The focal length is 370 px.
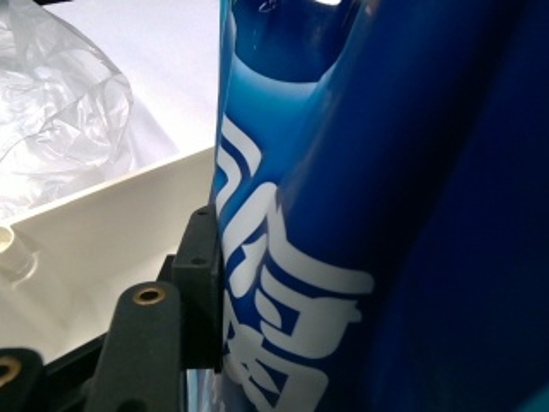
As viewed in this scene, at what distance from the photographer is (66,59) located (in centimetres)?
28.4

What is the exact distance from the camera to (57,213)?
18.2 cm

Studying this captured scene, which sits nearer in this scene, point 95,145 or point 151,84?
point 95,145

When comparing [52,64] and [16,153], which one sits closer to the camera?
[16,153]

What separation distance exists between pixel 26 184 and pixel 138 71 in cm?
23.1

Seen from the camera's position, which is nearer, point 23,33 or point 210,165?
point 210,165

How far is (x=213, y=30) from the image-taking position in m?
0.479

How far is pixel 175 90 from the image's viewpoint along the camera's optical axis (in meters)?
0.388

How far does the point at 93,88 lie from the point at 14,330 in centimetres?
16.0

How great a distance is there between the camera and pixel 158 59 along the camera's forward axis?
42.1 centimetres

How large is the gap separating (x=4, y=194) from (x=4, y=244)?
58 mm

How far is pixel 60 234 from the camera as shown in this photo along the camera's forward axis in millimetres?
191

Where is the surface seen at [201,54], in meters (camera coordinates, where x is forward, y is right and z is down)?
(0.439, -0.087, -0.181)

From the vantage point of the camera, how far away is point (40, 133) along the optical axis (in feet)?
0.739

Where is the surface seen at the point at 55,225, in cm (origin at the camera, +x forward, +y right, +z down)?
(18.6, -11.4, 1.0)

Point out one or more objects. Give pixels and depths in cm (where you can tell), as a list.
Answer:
- tray wall [95, 232]: 20.6 cm
- pouch [369, 213]

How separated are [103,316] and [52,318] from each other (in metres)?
0.030

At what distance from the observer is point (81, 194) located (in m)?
0.186
